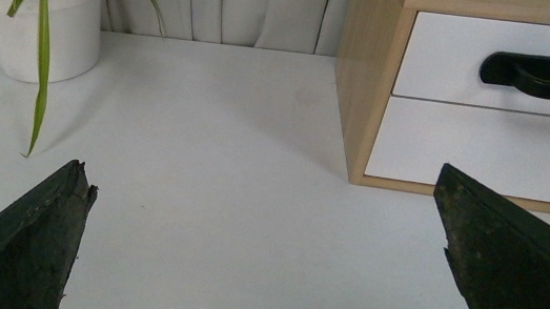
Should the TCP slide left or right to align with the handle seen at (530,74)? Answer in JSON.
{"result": "right"}

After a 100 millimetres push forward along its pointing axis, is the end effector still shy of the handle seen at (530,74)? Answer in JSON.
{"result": true}

